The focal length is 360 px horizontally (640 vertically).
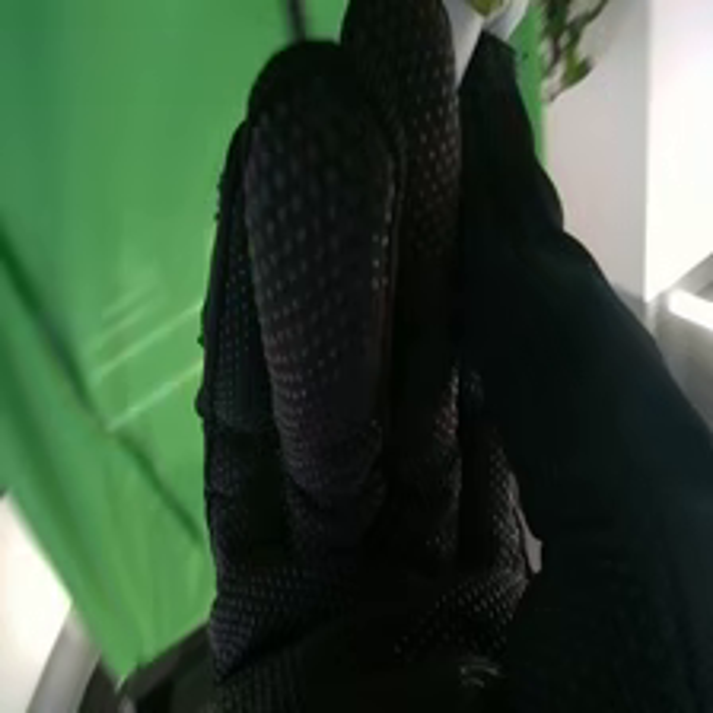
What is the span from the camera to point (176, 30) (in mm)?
978

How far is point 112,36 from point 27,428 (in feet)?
2.433

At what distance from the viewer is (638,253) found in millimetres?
2658

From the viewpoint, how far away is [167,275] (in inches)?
44.56

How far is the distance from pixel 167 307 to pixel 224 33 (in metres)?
0.509

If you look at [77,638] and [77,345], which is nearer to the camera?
[77,345]

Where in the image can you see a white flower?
(466, 33)

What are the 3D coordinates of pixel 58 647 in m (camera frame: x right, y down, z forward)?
(-2.574, 1.411, 3.050)

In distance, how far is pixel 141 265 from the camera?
1106 millimetres

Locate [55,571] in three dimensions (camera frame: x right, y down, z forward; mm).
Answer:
(-1056, 424, 1237)

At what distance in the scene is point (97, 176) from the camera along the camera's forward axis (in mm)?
1018

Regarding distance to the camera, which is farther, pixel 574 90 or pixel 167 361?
pixel 574 90

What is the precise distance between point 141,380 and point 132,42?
57.8 cm

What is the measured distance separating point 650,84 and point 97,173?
3.017 m

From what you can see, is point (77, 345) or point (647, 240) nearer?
point (77, 345)

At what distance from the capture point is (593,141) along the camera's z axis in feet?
8.739

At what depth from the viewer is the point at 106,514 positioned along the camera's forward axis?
1246 millimetres

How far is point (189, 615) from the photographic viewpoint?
4.689 feet
